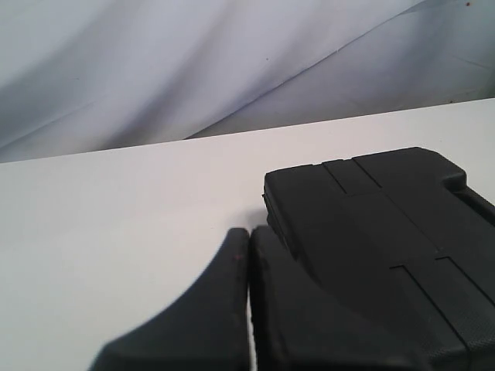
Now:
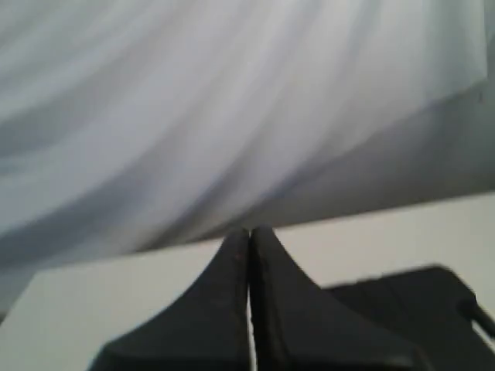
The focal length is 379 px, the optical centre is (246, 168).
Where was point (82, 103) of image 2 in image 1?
out of view
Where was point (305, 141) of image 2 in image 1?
[272, 39]
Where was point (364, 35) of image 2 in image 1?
out of view
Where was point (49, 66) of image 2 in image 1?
out of view
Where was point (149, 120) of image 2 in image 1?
out of view
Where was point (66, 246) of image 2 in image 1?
out of view
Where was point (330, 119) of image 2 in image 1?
[303, 13]
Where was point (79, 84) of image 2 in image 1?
out of view
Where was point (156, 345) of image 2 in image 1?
on the gripper
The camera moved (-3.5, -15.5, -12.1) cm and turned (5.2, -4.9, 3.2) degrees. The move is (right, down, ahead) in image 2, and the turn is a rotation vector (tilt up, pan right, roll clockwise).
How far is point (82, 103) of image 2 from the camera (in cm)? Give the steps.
Match in image 1: out of view, so can't triangulate
Estimated depth ≈ 96.2 cm
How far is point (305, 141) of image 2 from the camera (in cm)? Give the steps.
Match in image 1: (272, 39)
Lens distortion: small
Without the rotation = (272, 39) rotated by (-5.2, 4.9, -3.2) degrees = (298, 73)
Disparity in y = 73 − 141 = -68 px
Pixels from centre = 73 − 168 = -95 px
Depth = (focal length × move down − pixels from centre × move ahead) ÷ disparity = (379 × (-15.5) − (-95) × (-12.1)) ÷ (-68) = (-5874.5 − 1149.5) ÷ (-68) = -7024 ÷ (-68) = 103.3 cm
